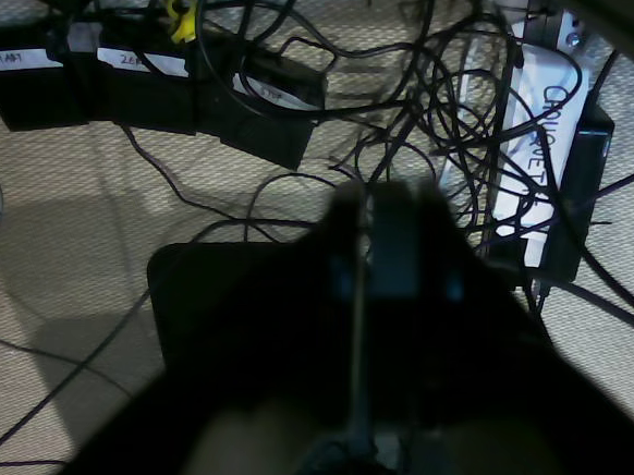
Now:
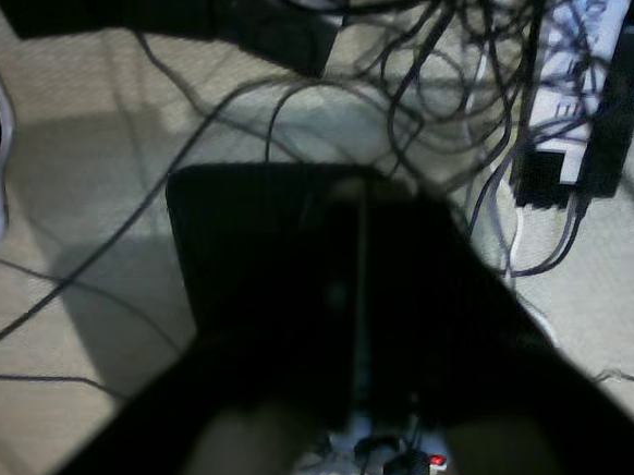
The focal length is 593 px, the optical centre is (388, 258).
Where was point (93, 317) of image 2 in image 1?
[68, 386]
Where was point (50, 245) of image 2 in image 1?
[31, 319]
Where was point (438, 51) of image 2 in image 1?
[409, 144]
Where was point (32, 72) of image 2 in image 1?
[20, 158]
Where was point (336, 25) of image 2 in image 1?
[312, 122]
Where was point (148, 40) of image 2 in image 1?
[134, 132]
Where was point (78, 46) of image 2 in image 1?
[66, 136]
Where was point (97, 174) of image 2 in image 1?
[80, 253]
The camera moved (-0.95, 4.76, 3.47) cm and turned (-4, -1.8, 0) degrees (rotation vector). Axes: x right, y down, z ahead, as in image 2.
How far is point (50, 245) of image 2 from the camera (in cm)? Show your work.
In image 1: (31, 319)
Lens distortion: small
Corrected for the turn = (31, 319) rotated by (4, 1.8, 0) degrees = (58, 277)
Disparity in y = 277 - 245 = 32 px
Pixels from centre = 277 - 258 = 19 px
Depth = (focal length * move down - pixels from centre * move ahead) / disparity = (593 * 4.76 - 19 * 3.47) / 32 = (2822.68 - 65.93) / 32 = 2756.75 / 32 = 86.1 cm
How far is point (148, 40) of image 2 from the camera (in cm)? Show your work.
In image 1: (134, 132)
Lens distortion: small
Corrected for the turn = (134, 132) rotated by (4, 1.8, 0) degrees = (152, 90)
Disparity in y = 90 - 40 = 50 px
Pixels from centre = 90 - 258 = -168 px
Depth = (focal length * move down - pixels from centre * move ahead) / disparity = (593 * 4.76 - (-168) * 3.47) / 50 = (2822.68 - (-582.96)) / 50 = 3405.64 / 50 = 68.1 cm
